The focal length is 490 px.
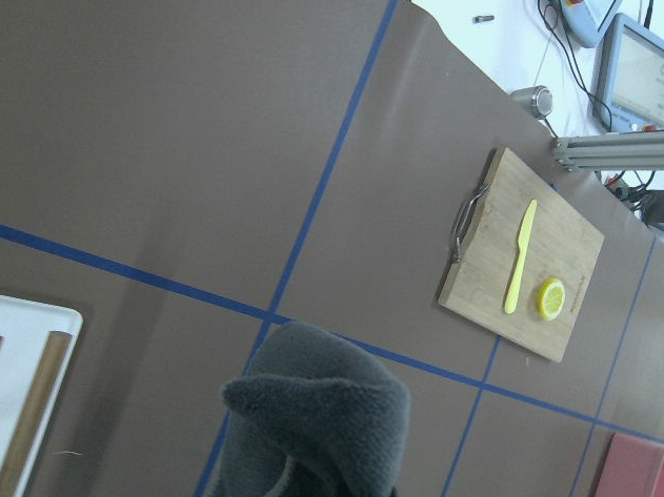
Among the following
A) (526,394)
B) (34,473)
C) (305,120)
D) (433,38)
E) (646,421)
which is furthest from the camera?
(646,421)

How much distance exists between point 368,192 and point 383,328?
0.175 meters

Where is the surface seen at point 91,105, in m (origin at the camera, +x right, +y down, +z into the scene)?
(-0.201, -0.120, 0.410)

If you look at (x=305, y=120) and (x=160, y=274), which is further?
(x=305, y=120)

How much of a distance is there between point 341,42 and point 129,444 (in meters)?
0.465

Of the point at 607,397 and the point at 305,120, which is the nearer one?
the point at 305,120

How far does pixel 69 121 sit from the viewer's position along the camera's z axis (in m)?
0.402

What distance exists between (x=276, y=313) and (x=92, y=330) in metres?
0.182

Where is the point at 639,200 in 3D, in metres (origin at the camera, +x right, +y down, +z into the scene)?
(0.668, -0.105, 1.063)

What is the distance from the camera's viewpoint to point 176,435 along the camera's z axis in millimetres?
486

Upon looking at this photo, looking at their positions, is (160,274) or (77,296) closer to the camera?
(77,296)

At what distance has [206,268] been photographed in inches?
19.02

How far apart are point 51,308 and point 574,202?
774 millimetres

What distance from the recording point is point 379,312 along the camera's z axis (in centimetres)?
61.7

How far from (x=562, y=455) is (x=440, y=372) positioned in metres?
0.417

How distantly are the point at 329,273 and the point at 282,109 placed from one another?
189 mm

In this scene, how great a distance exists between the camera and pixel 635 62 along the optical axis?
102.4 centimetres

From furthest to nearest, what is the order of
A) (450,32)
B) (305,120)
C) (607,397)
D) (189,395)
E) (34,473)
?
(607,397)
(450,32)
(305,120)
(189,395)
(34,473)

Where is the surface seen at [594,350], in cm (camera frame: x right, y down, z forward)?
(50.0, 19.5, 93.1)

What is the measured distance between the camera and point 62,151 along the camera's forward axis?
0.402 m

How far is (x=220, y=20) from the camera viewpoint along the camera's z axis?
461mm

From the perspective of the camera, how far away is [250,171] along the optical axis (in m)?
0.496

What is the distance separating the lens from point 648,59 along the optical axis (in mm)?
1048
